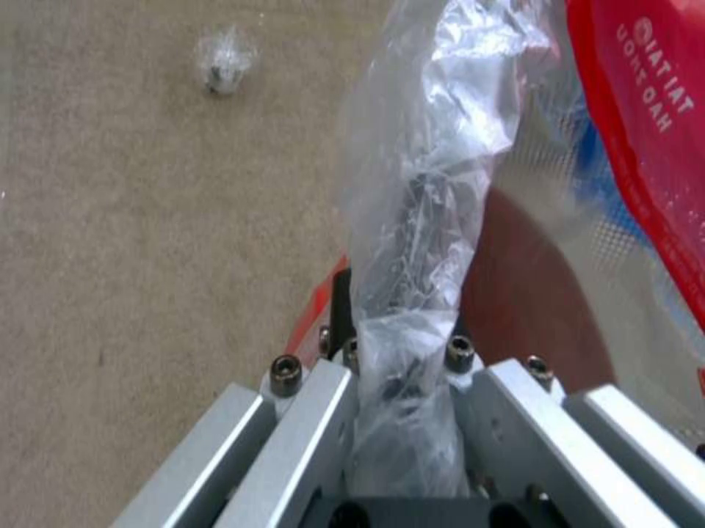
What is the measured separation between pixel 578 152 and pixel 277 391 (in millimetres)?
174

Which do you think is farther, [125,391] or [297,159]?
[297,159]

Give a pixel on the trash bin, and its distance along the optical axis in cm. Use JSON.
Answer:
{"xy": [529, 285], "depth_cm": 21.5}

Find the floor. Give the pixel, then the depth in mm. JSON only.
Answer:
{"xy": [147, 257], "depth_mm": 449}

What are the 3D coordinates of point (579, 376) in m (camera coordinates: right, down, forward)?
(0.130, 0.049, 0.203)

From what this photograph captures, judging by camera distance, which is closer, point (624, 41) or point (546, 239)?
point (624, 41)

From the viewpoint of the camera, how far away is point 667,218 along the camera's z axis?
0.328 feet

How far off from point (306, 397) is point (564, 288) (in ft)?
0.605

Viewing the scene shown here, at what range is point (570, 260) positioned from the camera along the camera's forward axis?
20.4 centimetres

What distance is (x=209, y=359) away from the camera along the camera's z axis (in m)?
0.433

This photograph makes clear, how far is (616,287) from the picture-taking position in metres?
0.191

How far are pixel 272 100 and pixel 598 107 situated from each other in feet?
1.865

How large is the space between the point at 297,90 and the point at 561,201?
1.726 feet

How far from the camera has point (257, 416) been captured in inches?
3.12

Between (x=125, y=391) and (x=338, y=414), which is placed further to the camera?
(x=125, y=391)

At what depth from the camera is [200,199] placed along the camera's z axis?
50.1 cm

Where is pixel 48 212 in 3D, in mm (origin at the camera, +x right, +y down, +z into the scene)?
(-364, -45, 429)

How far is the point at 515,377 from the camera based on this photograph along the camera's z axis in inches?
3.25

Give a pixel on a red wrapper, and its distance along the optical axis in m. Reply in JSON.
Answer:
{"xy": [646, 132], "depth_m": 0.094}

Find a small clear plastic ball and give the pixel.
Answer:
[222, 60]

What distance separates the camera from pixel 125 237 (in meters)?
0.449
